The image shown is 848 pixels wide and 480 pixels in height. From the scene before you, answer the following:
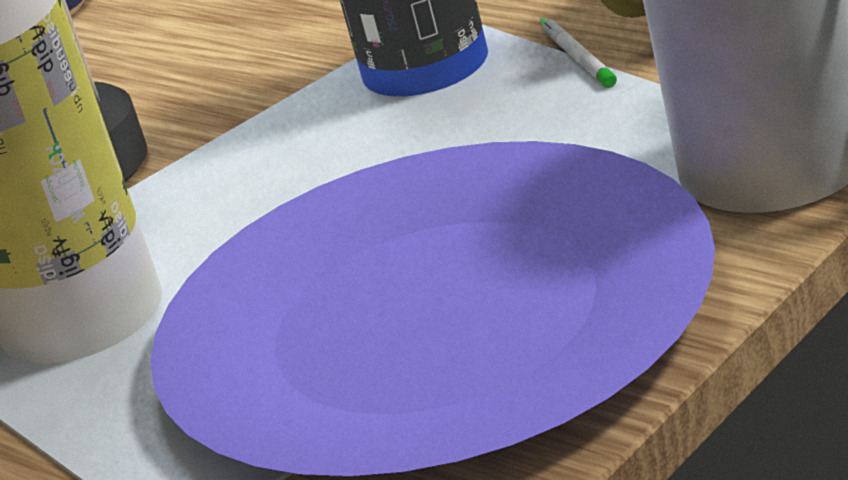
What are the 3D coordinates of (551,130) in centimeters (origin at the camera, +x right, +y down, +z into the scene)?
(6.0, -5.1, 103.3)

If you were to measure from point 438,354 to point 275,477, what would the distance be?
8.7 cm

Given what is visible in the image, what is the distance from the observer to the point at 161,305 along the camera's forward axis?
981 mm

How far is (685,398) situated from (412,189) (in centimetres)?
20.3

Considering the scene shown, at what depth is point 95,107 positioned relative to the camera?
938mm

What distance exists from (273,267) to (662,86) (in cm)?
18.6

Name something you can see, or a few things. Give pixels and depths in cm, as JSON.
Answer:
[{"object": "plate", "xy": [432, 308], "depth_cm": 92.0}]

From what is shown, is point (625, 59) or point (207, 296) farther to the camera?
point (625, 59)

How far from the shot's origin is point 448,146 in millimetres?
1043

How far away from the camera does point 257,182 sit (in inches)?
41.60

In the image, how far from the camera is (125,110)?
3.566 ft

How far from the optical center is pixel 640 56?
3.541 feet

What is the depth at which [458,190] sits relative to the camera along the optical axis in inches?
38.78

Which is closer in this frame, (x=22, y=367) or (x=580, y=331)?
(x=580, y=331)

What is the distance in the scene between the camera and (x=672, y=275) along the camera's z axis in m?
0.883

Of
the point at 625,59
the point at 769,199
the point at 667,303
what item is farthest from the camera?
the point at 625,59

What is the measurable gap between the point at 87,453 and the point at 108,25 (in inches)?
16.67

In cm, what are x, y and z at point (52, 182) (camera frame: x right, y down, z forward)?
(-15.4, -2.4, 91.8)
